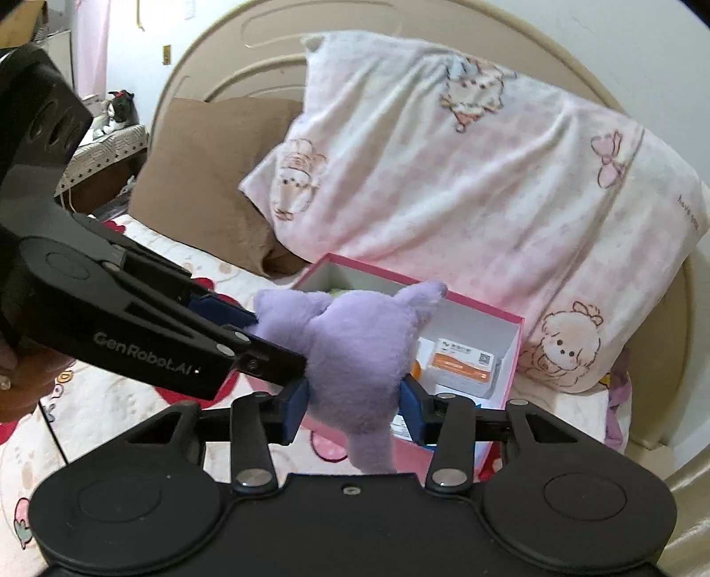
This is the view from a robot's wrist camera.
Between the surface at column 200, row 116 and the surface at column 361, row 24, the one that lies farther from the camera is the surface at column 200, row 116.
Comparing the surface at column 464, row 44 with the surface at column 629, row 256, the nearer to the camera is the surface at column 629, row 256.
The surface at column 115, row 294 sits 8.5 centimetres from the camera.
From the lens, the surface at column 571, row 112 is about 27.5 centimetres away.
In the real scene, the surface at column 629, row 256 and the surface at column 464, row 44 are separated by 37.9 centimetres, point to point.
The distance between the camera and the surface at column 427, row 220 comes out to 42.6 centimetres.
